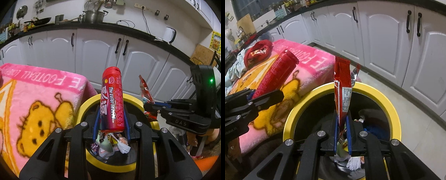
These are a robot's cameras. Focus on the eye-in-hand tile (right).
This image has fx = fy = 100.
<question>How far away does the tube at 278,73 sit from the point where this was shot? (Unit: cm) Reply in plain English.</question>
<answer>The distance from the camera to the tube at 278,73 is 12.3 centimeters.</answer>
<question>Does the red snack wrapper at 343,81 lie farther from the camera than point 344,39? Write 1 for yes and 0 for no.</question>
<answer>0</answer>
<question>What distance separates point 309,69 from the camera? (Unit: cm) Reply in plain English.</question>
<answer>From the viewpoint of this photo, point 309,69 is 28.8 centimeters away.</answer>
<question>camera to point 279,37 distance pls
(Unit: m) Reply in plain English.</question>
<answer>The camera is separated from point 279,37 by 1.314 meters.</answer>
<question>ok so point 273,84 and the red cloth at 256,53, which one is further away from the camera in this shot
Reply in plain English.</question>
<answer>For point 273,84 versus the red cloth at 256,53, the deeper object is the red cloth at 256,53.</answer>
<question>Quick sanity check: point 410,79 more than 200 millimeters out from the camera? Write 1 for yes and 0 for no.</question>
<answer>1</answer>
